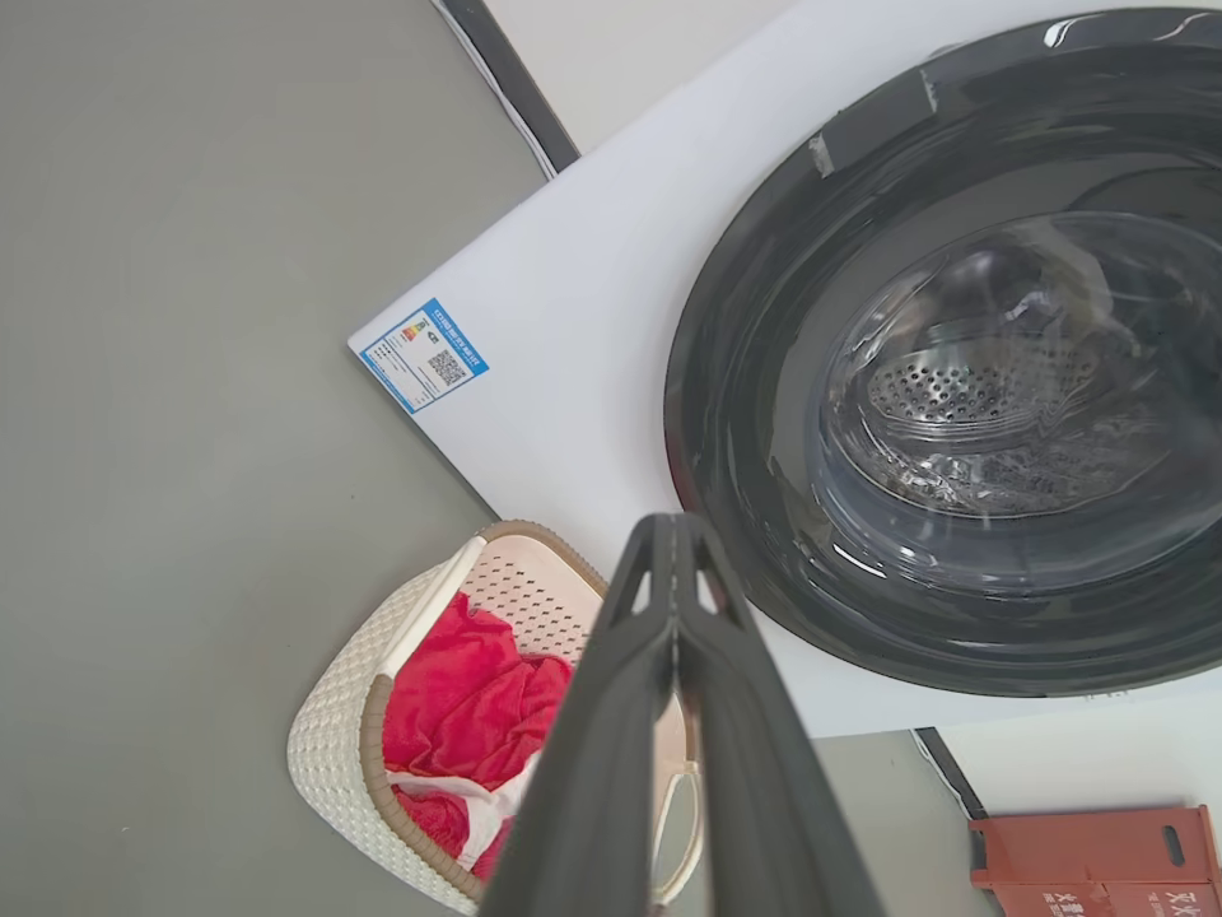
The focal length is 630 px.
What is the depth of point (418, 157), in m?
0.724
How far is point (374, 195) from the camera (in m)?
0.653
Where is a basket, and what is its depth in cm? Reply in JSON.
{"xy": [516, 568], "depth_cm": 52.4}
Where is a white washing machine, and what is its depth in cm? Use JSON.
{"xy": [1003, 301], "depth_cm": 40.5}
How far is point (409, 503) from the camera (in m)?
0.566
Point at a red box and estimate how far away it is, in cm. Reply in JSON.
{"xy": [1094, 864], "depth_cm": 123.9}
